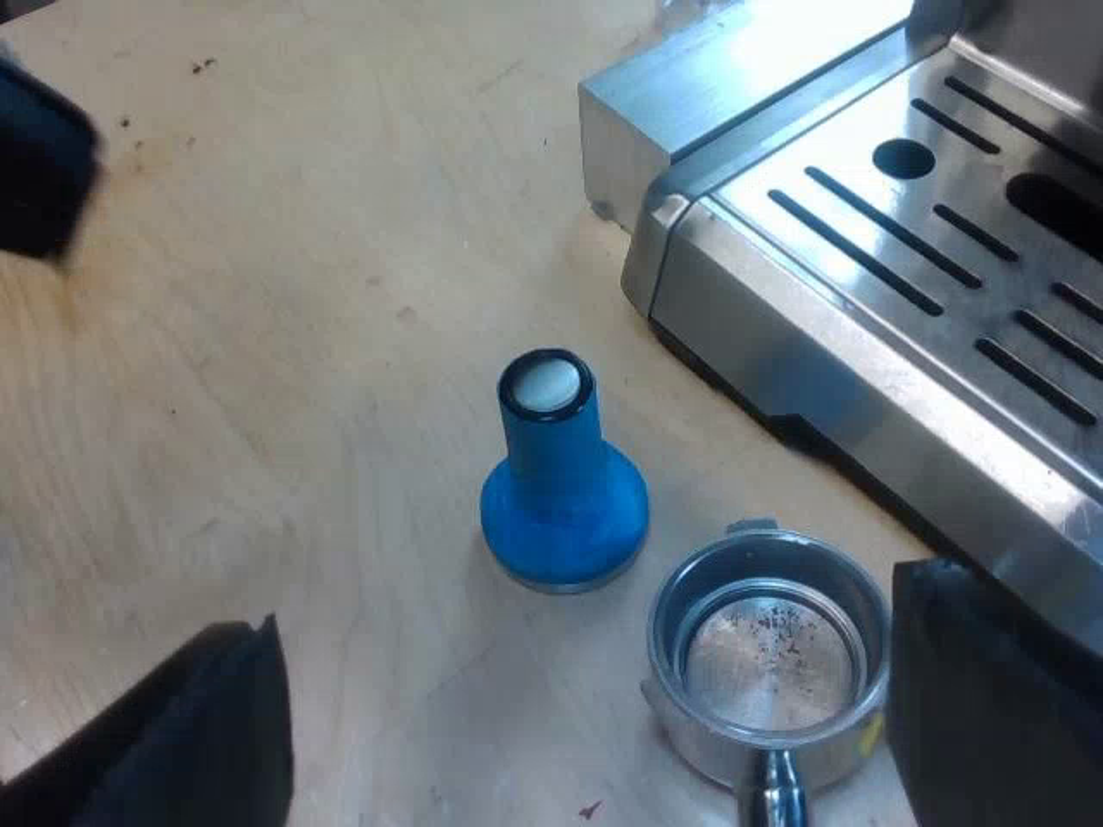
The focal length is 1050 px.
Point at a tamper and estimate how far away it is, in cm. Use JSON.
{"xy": [560, 491], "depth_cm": 28.7}
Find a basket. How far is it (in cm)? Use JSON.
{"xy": [771, 659], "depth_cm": 27.7}
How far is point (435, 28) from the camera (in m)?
0.48
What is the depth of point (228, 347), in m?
0.38
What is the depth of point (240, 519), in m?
0.33
